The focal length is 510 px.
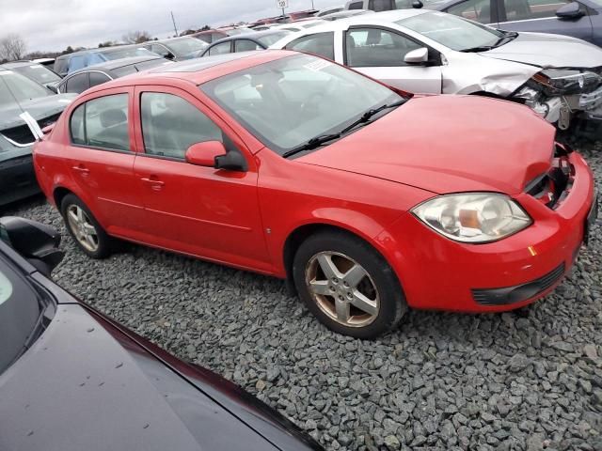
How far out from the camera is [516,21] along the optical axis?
22.9 feet

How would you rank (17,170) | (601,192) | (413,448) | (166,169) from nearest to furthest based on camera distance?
(413,448), (166,169), (601,192), (17,170)

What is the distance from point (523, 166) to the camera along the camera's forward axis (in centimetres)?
254

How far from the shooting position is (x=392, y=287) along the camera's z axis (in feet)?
8.38

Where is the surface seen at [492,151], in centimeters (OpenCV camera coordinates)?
(99, -38, 263)

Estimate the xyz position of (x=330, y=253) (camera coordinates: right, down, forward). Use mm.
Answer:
(157, 147, 2709)

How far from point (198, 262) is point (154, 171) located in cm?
101

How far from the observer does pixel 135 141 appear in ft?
11.6

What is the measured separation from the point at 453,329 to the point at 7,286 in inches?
84.7

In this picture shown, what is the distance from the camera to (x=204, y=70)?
3.40 metres

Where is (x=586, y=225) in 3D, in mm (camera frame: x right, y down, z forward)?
(1480, 2, 2648)

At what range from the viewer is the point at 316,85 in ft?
11.4

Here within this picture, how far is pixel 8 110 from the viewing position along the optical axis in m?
6.77

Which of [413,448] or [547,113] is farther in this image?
[547,113]

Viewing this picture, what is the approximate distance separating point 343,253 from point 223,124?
3.47 feet

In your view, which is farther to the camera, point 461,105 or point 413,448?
point 461,105

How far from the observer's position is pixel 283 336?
3.03 metres

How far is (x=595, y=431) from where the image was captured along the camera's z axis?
2.09 meters

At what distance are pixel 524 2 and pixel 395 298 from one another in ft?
20.2

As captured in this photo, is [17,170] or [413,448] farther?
[17,170]

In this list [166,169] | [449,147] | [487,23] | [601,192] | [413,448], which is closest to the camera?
[413,448]

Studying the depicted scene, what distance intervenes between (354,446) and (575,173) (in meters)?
1.92

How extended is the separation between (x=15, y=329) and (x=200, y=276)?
85.4 inches
